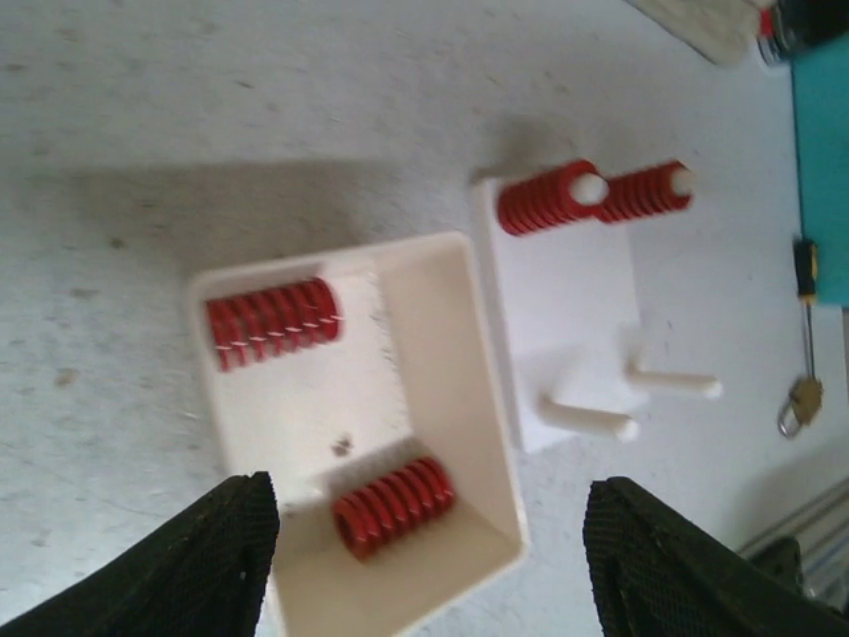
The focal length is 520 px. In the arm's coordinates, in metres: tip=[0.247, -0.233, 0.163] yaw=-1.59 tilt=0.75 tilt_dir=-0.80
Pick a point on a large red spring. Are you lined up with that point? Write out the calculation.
Large red spring: at (411, 496)
Where the gripper would land, going straight down: (242, 419)
Error right in the image ~ 0.070 m
Error up in the image ~ -0.038 m
Image right, in the arm's axes = (cos(yaw), sin(yaw)) = (cos(-1.59), sin(-1.59)) = (-0.019, -1.000)
Image up, in the arm's axes = (-sin(yaw), cos(yaw)) = (1.000, -0.019)
Move = error right * image right + error up * image up = 0.070 * (-0.019, -1.000) + (-0.038) * (1.000, -0.019) = (-0.039, -0.069) m
Goal = tip + move = (0.247, -0.233) + (-0.039, -0.069) = (0.208, -0.302) m
Length of the move = sqrt((-0.039)**2 + (-0.069)**2) = 0.079 m
Lined up (within 0.02 m)? 0.079 >= 0.02, so no
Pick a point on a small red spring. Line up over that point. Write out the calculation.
Small red spring: at (661, 189)
Where the gripper would land, going straight down: (242, 419)
Error right in the image ~ 0.213 m
Error up in the image ~ 0.121 m
Image right, in the arm's axes = (cos(yaw), sin(yaw)) = (cos(-1.59), sin(-1.59)) = (-0.019, -1.000)
Image up, in the arm's axes = (-sin(yaw), cos(yaw)) = (1.000, -0.019)
Move = error right * image right + error up * image up = 0.213 * (-0.019, -1.000) + 0.121 * (1.000, -0.019) = (0.117, -0.215) m
Goal = tip + move = (0.247, -0.233) + (0.117, -0.215) = (0.364, -0.448) m
Length of the move = sqrt(0.117**2 + (-0.215)**2) = 0.245 m
Lined up to begin with (within 0.02 m)? 0.245 >= 0.02, so no
